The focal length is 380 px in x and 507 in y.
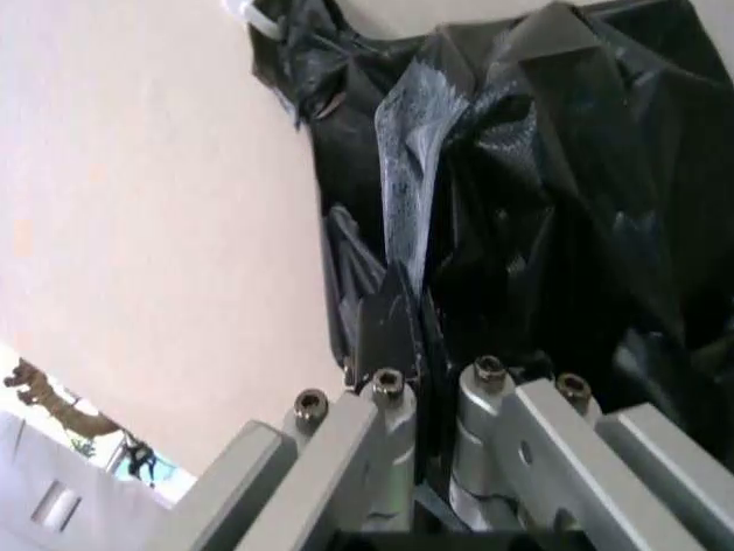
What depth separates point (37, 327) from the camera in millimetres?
459

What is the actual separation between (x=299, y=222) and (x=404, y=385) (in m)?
0.234

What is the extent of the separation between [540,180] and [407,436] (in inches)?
2.78

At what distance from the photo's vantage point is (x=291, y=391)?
42.9cm

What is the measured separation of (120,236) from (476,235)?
364 mm

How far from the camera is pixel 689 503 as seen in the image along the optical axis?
62 mm

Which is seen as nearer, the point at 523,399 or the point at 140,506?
the point at 523,399

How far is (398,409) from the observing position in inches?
3.51

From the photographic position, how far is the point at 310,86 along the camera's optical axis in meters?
0.205

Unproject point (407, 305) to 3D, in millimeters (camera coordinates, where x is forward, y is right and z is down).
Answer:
(116, 12, 7)

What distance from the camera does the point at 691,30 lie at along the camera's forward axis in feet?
0.635

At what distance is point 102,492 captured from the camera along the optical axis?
94.0cm

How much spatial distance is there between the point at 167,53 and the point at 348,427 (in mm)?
271

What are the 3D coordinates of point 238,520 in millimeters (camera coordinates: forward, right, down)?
(65, -22, 31)

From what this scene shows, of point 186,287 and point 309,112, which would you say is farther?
point 186,287

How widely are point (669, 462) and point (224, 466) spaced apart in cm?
8.0

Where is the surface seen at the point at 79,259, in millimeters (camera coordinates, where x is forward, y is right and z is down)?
(385, -296, -12)

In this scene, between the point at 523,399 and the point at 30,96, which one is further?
the point at 30,96

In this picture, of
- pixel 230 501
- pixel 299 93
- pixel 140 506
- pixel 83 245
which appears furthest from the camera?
pixel 140 506

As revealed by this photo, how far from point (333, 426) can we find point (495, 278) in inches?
2.63

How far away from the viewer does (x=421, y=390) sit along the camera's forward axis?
0.316 ft

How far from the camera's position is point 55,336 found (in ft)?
1.517

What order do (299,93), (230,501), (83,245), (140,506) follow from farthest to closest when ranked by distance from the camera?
(140,506) → (83,245) → (299,93) → (230,501)
